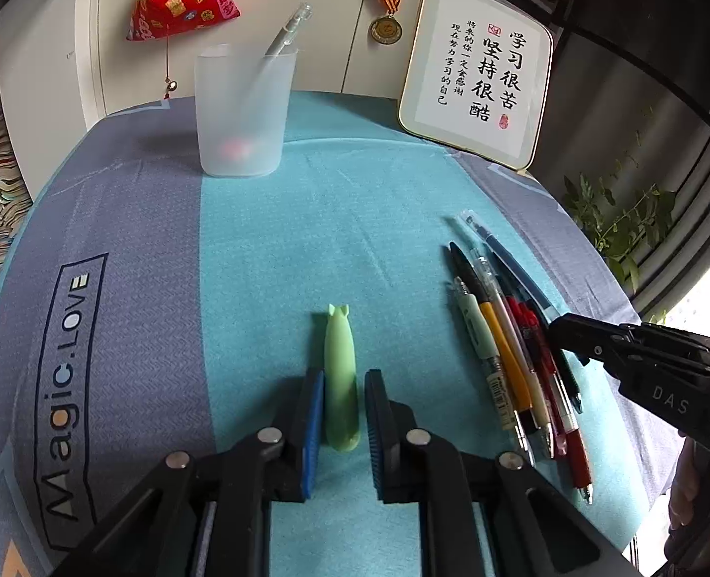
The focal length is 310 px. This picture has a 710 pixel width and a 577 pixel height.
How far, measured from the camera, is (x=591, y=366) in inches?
6.63

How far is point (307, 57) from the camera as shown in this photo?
475 mm

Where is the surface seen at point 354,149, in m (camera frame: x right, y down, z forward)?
(0.000, -0.132, 0.266)

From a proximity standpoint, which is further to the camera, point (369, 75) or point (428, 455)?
point (369, 75)

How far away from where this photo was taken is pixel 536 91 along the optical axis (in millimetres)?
289

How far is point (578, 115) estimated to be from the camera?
1.845 feet

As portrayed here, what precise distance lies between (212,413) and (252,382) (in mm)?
23

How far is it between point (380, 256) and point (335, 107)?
0.851 ft

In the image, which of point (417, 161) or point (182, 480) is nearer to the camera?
point (182, 480)

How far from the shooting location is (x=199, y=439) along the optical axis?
0.099 meters

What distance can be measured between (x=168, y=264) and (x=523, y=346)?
206mm

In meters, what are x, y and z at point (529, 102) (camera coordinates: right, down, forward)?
(0.232, -0.250, 0.297)

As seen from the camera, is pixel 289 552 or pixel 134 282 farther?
pixel 134 282

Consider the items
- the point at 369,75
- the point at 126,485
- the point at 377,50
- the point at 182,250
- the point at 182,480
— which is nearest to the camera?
the point at 182,480

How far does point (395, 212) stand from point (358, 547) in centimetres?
20.6

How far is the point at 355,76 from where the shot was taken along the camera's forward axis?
0.537 meters

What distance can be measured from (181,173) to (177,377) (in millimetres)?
166

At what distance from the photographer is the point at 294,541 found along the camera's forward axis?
83 mm

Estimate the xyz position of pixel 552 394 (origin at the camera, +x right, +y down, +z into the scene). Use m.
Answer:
(0.116, 0.060, 0.142)

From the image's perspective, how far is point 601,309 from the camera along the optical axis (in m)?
0.214

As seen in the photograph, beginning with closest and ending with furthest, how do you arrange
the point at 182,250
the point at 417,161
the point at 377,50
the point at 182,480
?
the point at 182,480 < the point at 182,250 < the point at 417,161 < the point at 377,50

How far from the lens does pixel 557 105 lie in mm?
617

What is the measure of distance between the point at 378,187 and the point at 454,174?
3.95 inches
